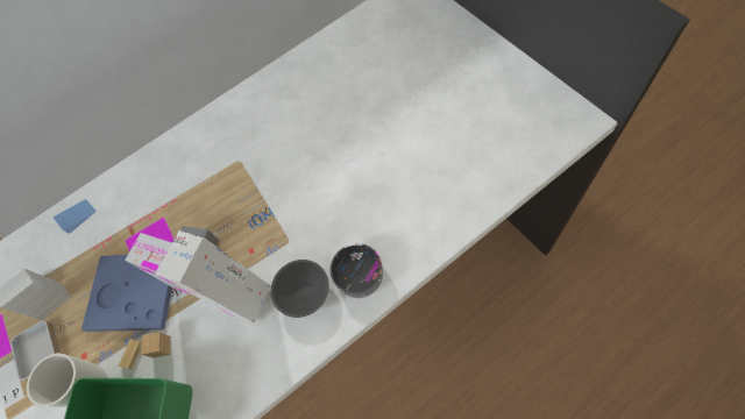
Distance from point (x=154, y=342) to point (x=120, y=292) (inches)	5.5
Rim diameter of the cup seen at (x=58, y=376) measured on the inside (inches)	2.8
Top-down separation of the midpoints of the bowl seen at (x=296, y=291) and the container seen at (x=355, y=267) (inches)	4.0
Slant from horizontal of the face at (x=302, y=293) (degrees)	0
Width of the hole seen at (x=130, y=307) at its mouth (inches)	0.9
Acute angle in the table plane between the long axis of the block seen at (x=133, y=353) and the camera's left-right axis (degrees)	77
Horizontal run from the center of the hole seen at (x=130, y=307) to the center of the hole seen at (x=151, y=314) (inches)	1.7
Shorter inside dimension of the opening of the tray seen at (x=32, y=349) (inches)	2.5
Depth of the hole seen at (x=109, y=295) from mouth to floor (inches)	0.2
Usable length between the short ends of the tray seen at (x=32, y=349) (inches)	3.2
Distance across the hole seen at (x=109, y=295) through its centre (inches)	1.9
